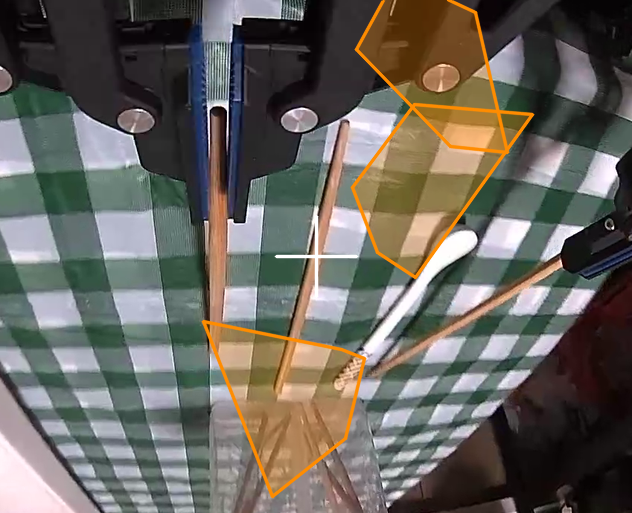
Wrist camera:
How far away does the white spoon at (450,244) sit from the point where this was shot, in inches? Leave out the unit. 10.3
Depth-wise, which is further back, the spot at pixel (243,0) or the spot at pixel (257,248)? spot at pixel (257,248)
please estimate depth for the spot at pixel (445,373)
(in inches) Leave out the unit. 15.4
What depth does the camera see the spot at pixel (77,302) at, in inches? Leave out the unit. 10.0
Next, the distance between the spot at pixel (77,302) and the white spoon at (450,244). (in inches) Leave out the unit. 9.0
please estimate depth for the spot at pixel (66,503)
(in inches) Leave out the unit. 15.2
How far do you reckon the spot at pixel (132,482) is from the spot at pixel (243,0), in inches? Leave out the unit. 21.2
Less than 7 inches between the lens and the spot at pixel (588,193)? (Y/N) N
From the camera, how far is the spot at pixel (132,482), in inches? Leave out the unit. 19.0
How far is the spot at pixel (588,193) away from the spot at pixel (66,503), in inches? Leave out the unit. 22.0
